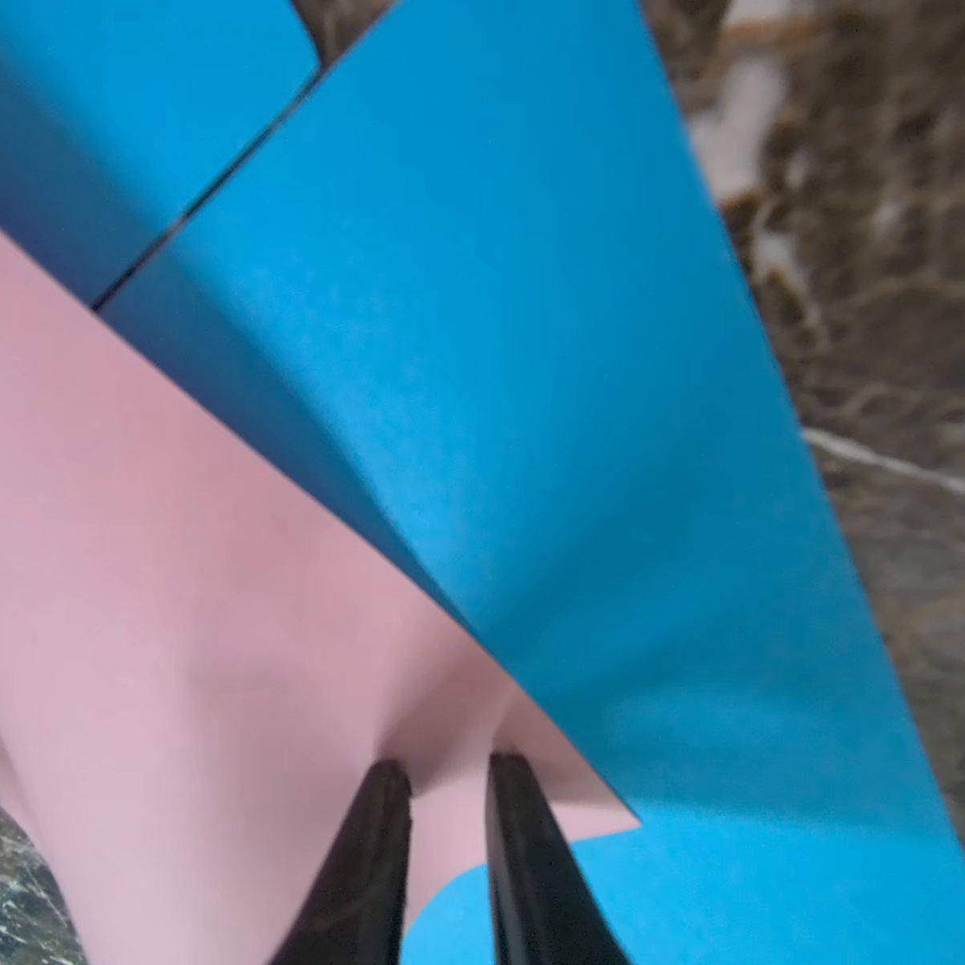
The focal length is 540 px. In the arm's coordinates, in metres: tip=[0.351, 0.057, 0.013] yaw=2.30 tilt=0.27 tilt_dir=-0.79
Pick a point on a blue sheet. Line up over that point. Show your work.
Blue sheet: at (82, 112)
Spot straight below the gripper: (450, 778)
Error right in the image ~ -0.041 m
Error up in the image ~ 0.095 m
Image right, in the arm's axes = (cos(yaw), sin(yaw)) = (cos(2.30), sin(2.30)) = (-0.666, 0.746)
Image up, in the arm's axes = (-sin(yaw), cos(yaw)) = (-0.746, -0.666)
Move = error right * image right + error up * image up = -0.041 * (-0.666, 0.746) + 0.095 * (-0.746, -0.666) = (-0.044, -0.094) m
Target = tip + move = (0.351, 0.057) + (-0.044, -0.094) = (0.307, -0.037) m
Distance to move = sqrt((-0.044)**2 + (-0.094)**2) = 0.104 m
Lined up before moving (within 0.02 m)? 0.104 >= 0.02, so no
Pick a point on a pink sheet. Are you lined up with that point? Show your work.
Pink sheet: at (7, 537)
Spot straight below the gripper: (450, 778)
Error right in the image ~ -0.068 m
Error up in the image ~ 0.042 m
Image right, in the arm's axes = (cos(yaw), sin(yaw)) = (cos(2.30), sin(2.30)) = (-0.666, 0.746)
Image up, in the arm's axes = (-sin(yaw), cos(yaw)) = (-0.746, -0.666)
Move = error right * image right + error up * image up = -0.068 * (-0.666, 0.746) + 0.042 * (-0.746, -0.666) = (0.014, -0.079) m
Target = tip + move = (0.351, 0.057) + (0.014, -0.079) = (0.365, -0.022) m
Distance to move = sqrt(0.014**2 + (-0.079)**2) = 0.080 m
Lined up (within 0.02 m)? 0.080 >= 0.02, so no
